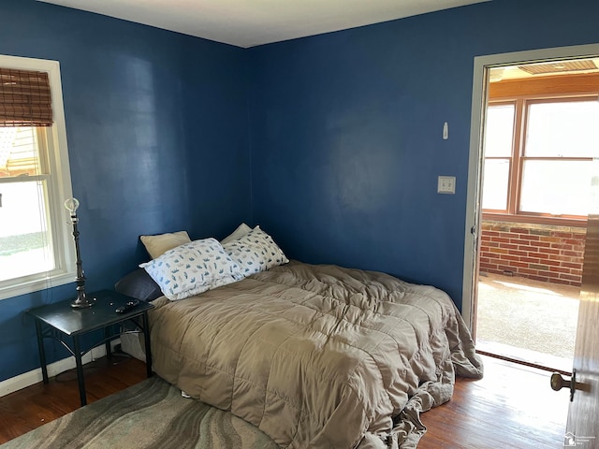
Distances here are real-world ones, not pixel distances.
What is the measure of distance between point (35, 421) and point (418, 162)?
292cm

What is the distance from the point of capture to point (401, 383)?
92.4 inches

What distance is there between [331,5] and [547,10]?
1.28 m

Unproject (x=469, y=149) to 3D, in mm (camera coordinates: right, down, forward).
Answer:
(1146, -508, 3004)

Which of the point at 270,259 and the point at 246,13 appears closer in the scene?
the point at 246,13

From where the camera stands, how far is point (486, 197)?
5570mm

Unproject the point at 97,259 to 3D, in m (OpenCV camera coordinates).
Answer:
(-1.42, 0.25, 3.13)

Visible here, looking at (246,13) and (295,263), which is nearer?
(246,13)

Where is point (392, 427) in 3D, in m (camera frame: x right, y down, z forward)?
(0.47, 1.04, 2.27)

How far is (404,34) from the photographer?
3.16 metres

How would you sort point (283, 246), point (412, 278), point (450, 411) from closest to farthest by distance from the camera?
1. point (450, 411)
2. point (412, 278)
3. point (283, 246)

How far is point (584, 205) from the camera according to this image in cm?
493

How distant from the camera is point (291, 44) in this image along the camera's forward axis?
12.4 feet

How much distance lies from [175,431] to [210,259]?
119 cm

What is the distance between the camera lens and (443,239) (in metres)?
3.21

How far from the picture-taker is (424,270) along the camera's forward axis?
10.9ft

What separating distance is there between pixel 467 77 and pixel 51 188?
2830mm

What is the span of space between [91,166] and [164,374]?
4.85 ft

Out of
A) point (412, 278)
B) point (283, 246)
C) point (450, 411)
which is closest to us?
point (450, 411)

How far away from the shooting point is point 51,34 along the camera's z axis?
109 inches

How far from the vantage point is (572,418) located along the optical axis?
1110 mm

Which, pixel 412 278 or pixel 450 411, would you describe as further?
pixel 412 278

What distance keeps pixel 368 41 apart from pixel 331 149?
33.8 inches
